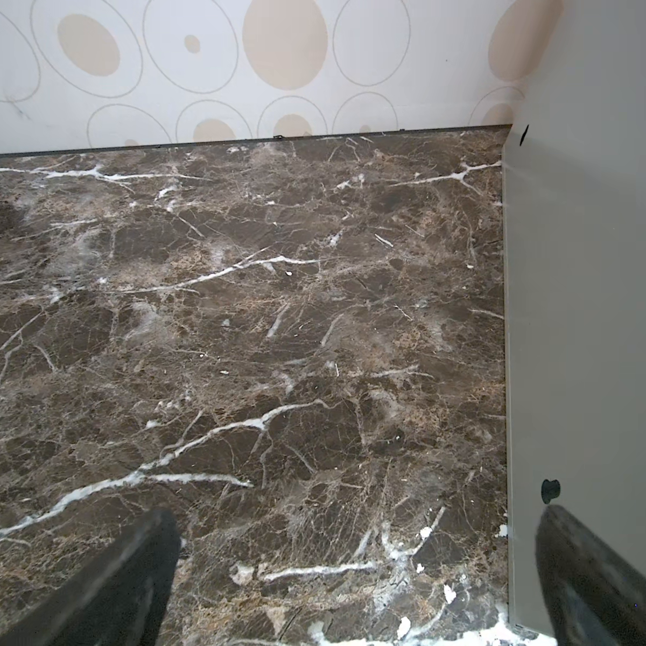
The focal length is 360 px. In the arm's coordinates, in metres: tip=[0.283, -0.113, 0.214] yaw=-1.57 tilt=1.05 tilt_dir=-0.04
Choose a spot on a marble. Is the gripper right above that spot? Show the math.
Marble: pixel (207, 335)
Spot straight below the gripper: (331, 561)
Offset right in the image: about -0.125 m
Offset up in the image: about 0.175 m
Image right, in the arm's axes = (cos(yaw), sin(yaw)) = (cos(-1.57), sin(-1.57)) = (0.001, -1.000)
Image up, in the arm's axes = (-sin(yaw), cos(yaw)) = (1.000, 0.001)
Move = offset right * image right + offset up * image up = -0.125 * (0.001, -1.000) + 0.175 * (1.000, 0.001) = (0.175, 0.125) m
Goal = tip + move = (0.283, -0.113) + (0.175, 0.125) = (0.458, 0.012) m
Distance to move = sqrt(0.175^2 + 0.125^2) = 0.215 m
Lined up (within 0.02 m)? 0.215 >= 0.02, so no
